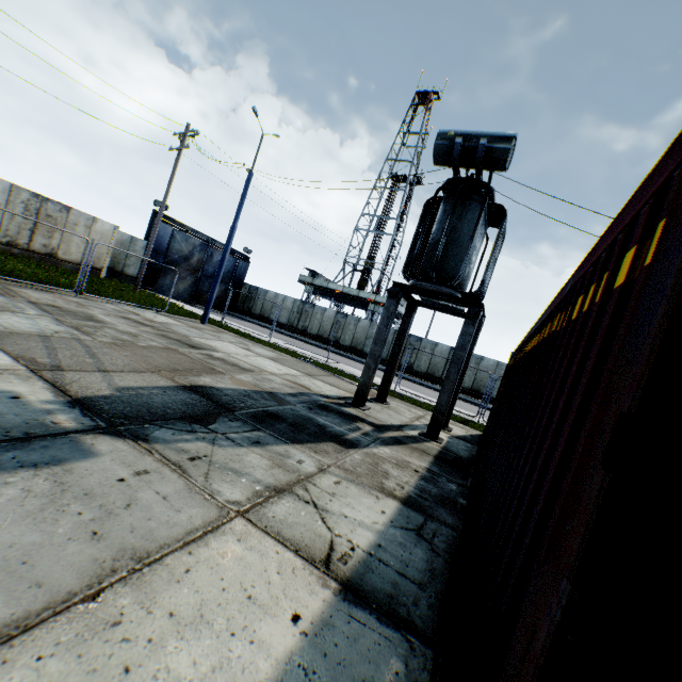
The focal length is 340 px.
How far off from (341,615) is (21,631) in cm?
182

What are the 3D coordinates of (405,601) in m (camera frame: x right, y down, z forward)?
(0.52, 2.10, 2.75)

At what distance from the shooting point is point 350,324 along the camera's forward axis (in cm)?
3178

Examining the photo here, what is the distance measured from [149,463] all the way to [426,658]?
116 inches

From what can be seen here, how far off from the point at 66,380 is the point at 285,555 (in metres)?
4.16

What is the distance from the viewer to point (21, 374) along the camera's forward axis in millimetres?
4570

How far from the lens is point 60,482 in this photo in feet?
9.21

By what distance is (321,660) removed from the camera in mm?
2049

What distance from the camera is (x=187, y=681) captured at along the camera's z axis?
1715mm

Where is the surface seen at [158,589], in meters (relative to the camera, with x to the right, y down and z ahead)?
(-1.15, 1.57, 2.15)

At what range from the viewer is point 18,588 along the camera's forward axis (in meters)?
1.89

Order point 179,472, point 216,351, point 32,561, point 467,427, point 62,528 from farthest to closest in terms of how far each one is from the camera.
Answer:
point 467,427, point 216,351, point 179,472, point 62,528, point 32,561

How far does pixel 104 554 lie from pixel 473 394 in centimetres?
2751

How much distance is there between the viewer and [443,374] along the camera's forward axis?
28.0 metres

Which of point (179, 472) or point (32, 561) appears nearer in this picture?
point (32, 561)

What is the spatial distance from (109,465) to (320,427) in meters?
3.79

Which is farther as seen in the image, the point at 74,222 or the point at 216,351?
the point at 74,222

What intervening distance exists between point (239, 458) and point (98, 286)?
52.9 feet

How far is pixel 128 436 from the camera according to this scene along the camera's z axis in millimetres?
3891

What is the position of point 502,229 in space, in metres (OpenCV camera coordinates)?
(4.19, -2.89, 8.86)

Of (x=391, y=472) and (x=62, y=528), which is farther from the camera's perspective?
(x=391, y=472)

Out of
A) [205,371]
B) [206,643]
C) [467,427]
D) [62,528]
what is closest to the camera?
[206,643]

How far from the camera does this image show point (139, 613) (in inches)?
77.5
